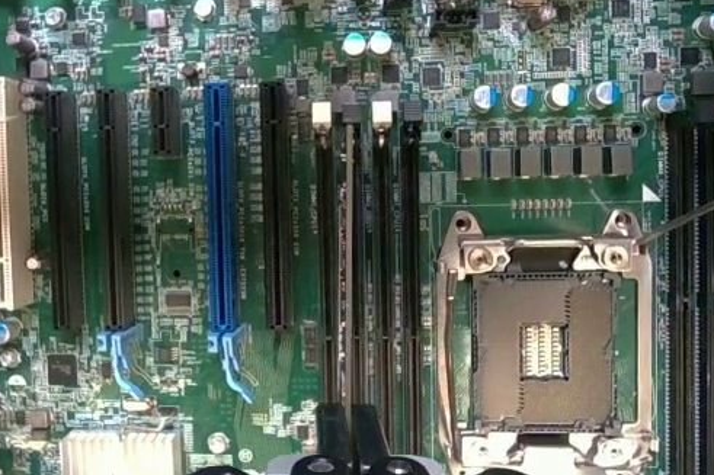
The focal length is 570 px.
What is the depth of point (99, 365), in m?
0.223
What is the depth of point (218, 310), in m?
0.208
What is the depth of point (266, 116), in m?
0.207
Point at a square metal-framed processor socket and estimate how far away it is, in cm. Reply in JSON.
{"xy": [550, 343], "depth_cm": 20.7}
